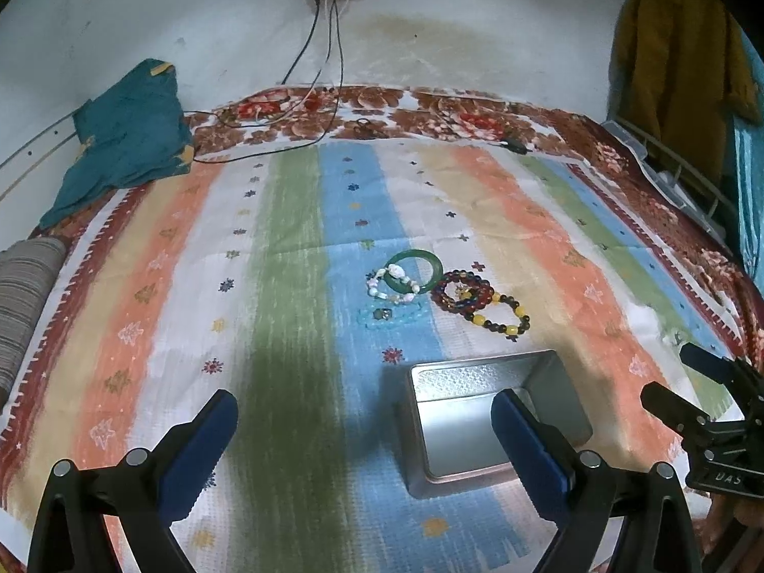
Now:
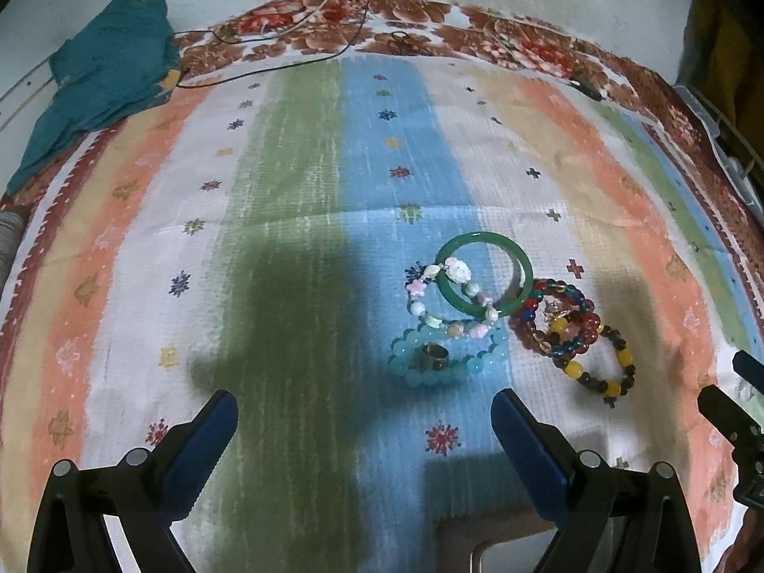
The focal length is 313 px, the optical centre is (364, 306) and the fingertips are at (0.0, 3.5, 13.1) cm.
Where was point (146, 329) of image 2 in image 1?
[200, 311]
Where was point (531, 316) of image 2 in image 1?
[443, 290]
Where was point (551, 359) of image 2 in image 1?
[461, 315]
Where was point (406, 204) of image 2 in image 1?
[365, 239]
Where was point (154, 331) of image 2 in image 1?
[207, 312]
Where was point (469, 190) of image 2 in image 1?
[404, 229]
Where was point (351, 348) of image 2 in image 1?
[335, 312]
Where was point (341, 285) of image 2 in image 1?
[327, 284]
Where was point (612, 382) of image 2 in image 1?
[510, 326]
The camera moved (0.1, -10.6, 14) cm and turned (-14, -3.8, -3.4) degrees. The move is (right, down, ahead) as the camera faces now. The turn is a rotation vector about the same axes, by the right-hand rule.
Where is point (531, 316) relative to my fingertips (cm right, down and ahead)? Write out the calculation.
Match in image 1: (443, 290)
Lens distortion: noticeable, but triangulation still works here
With the camera's turn undone = (443, 290) rotated by (14, 3.8, 3.4) degrees = (473, 215)
Disparity in y = 215 - 316 = -101 px
Pixels from centre = 215 - 306 = -91 px
Depth = (focal length × move down - pixels from centre × move ahead) / disparity = (313 × (-10.6) - (-91) × 14) / (-101) = (-3317.8 - (-1274)) / (-101) = -2043.8 / (-101) = 20.2 cm
Right of the camera ≈ 12.0 cm
Down from the camera ≈ 0.7 cm
From the fingertips = (right, down, depth) - fingertips = (12.0, 0.7, 20.2) - (0.0, 3.5, 13.1) = (12.0, -2.8, 7.1) cm
If I closed now, would that point be between the fingertips? no
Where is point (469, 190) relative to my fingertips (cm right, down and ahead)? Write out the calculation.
Match in image 1: (404, 229)
Lens distortion: too large to triangulate
Estimated depth ≈ 26.4 cm
Right of the camera ≈ 9.7 cm
Down from the camera ≈ -10.7 cm
From the fingertips = (right, down, depth) - fingertips = (9.7, -10.7, 26.4) - (0.0, 3.5, 13.1) = (9.7, -14.2, 13.3) cm
If I closed now, would that point be between the fingertips? no
